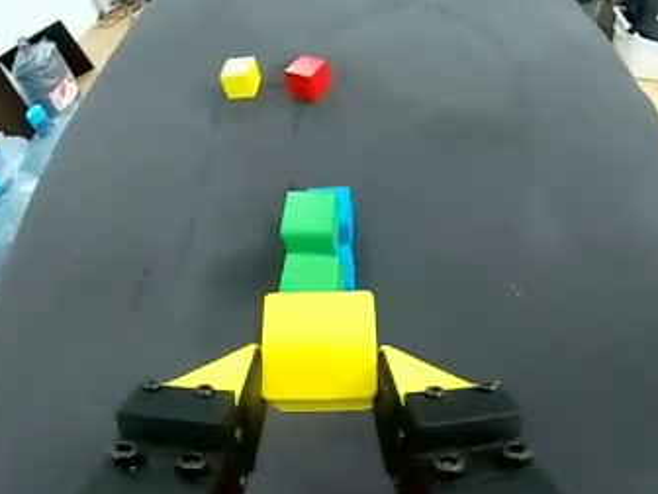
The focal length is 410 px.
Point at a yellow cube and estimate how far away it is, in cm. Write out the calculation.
Pixel: (316, 345)
Endpoints: (261, 353), (377, 350)
Size in the image = sqrt((377 - 261)^2 + (353 - 350)^2) = 116 px
True size: about 3.1 cm
Depth = focal length * true size / size in the image = 410 * 3.1 / 116 = 11.0 cm
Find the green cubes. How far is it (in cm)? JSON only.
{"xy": [308, 228], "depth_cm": 23.6}
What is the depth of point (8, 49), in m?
1.57
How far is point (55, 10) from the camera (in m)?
2.08
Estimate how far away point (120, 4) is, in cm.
253.8
